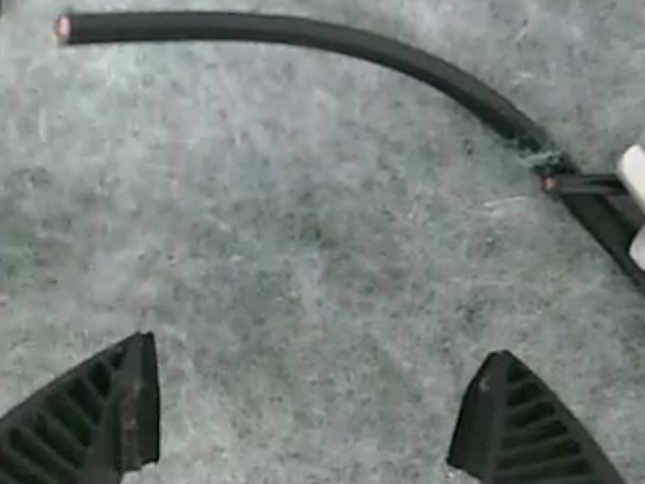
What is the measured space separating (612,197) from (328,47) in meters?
0.055

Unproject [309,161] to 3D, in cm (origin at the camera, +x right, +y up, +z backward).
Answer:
(-0.2, 1.3, -14.0)

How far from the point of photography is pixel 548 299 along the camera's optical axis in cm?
15.0

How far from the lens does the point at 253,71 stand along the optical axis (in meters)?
0.137

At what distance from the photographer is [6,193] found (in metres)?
0.132

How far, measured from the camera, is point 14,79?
5.12 inches

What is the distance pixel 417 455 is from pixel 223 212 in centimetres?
5.4

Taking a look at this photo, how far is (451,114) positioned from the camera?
5.62 inches

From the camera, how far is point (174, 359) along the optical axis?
0.140 m

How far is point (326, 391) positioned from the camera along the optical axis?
14.5cm

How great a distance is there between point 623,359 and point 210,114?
0.083 metres

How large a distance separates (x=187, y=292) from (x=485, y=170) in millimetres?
54

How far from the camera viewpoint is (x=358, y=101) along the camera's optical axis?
0.459 ft

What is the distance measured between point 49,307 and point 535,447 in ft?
0.254

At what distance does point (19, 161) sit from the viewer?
0.132 meters

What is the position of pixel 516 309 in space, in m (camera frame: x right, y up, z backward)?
(0.033, -0.011, -0.149)

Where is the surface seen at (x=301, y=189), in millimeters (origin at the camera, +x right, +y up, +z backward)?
(-3, 9, -140)

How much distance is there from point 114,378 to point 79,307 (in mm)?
28
